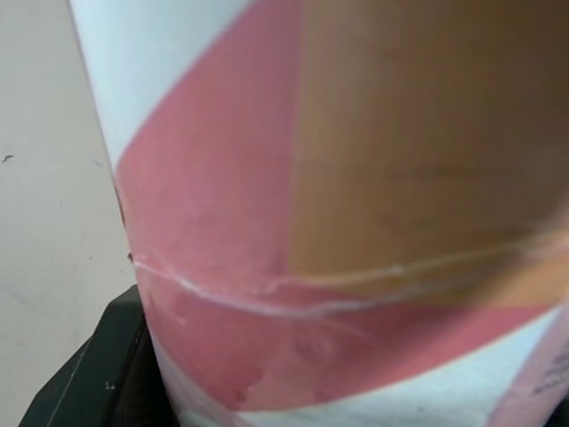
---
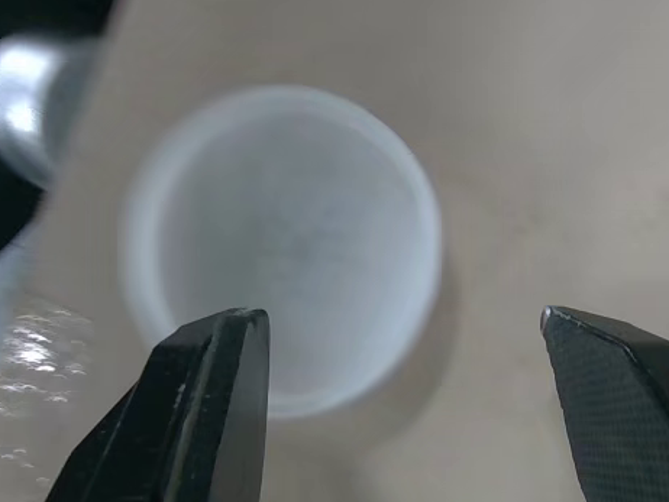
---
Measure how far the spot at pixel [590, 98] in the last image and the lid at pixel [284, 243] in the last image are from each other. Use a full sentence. Going straight from the spot at pixel [590, 98] in the last image to the lid at pixel [284, 243] in the last image covers 6.9 centimetres.
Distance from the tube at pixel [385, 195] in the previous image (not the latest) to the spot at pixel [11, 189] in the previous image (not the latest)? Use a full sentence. Going straight from the spot at pixel [11, 189] in the previous image (not the latest) to the tube at pixel [385, 195] in the previous image (not the latest) covers 11.7 centimetres.
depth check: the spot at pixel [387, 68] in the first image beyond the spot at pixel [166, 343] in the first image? no
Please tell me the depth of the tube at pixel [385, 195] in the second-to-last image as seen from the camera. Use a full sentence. The tube at pixel [385, 195] in the second-to-last image is at a depth of 4.2 centimetres.
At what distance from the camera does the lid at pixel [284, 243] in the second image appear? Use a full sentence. The range from the camera to the lid at pixel [284, 243] in the second image is 11.8 centimetres.
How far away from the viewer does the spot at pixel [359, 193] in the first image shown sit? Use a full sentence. Along the camera's viewing axis, the spot at pixel [359, 193] in the first image shown is 4.2 centimetres out.
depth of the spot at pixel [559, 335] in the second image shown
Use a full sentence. The range from the camera to the spot at pixel [559, 335] in the second image shown is 9.8 centimetres.
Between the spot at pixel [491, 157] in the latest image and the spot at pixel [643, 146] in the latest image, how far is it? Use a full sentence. Measured point to point, the spot at pixel [643, 146] in the latest image and the spot at pixel [491, 157] in the latest image are 3.1 centimetres apart.
